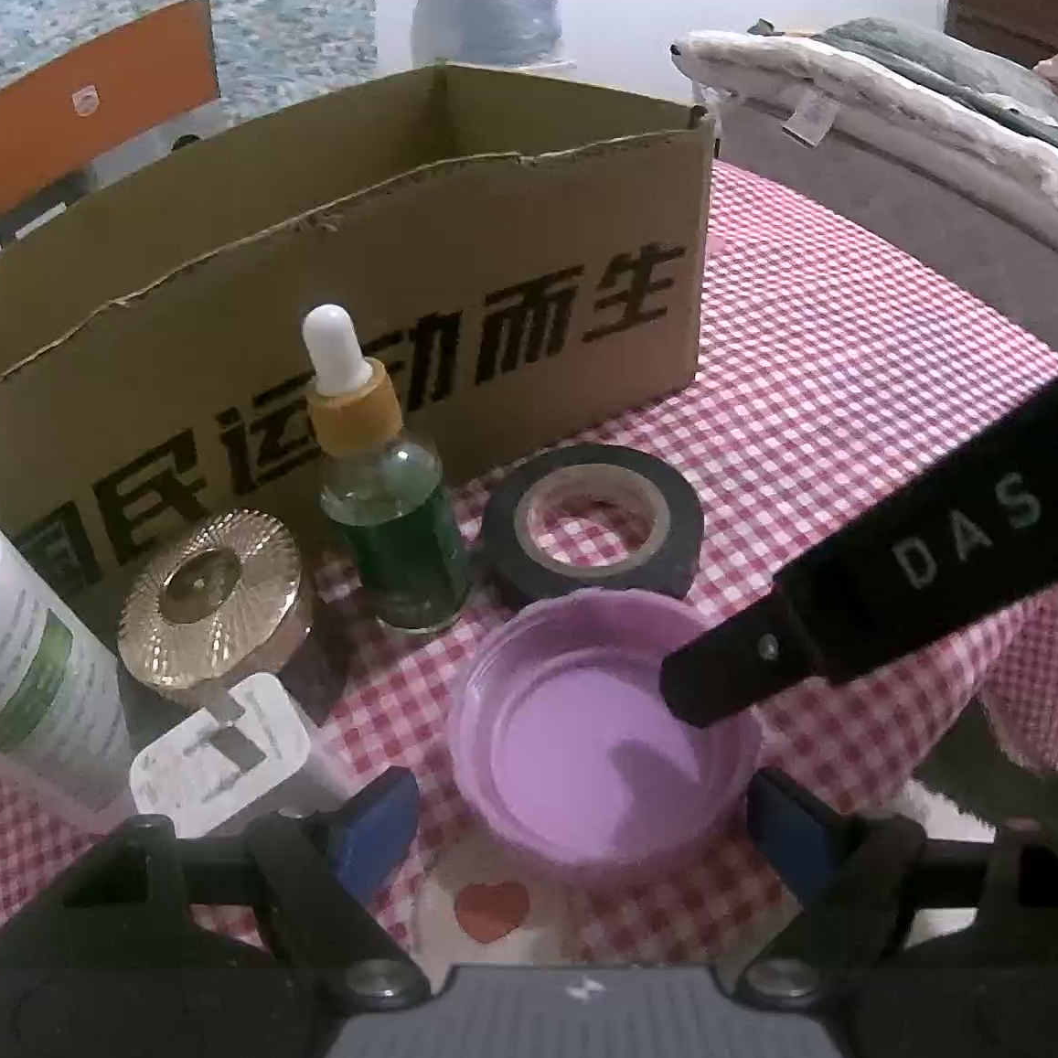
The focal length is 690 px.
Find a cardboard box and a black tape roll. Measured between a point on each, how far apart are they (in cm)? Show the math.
Cardboard box: at (508, 232), depth ≈ 16.4 cm
Black tape roll: at (635, 480), depth ≈ 22.0 cm
Offset in the image plane ≈ 7.0 cm
Depth offset = 22.0 - 16.4 = 5.6 cm
Distance = √(offset in the image plane² + depth offset²) = √(7.0² + 5.6²) = 9.0 cm
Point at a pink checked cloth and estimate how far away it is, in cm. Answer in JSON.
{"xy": [843, 364], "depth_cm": 27.7}
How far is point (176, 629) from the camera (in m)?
0.15
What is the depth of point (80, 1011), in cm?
4.3
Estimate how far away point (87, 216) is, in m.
0.23
